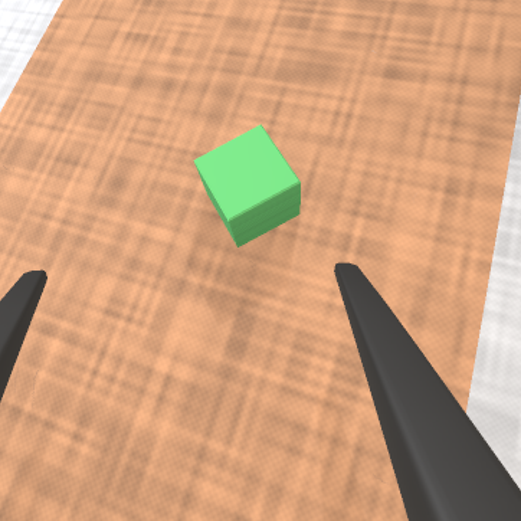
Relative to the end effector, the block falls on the right.
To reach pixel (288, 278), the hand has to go right.
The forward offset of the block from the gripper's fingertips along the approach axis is 35 mm.
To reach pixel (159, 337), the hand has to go left.
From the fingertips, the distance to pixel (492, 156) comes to 141 mm.
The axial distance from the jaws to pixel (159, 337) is 10 mm.
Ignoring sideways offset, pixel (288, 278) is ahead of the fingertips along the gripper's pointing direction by 25 mm.
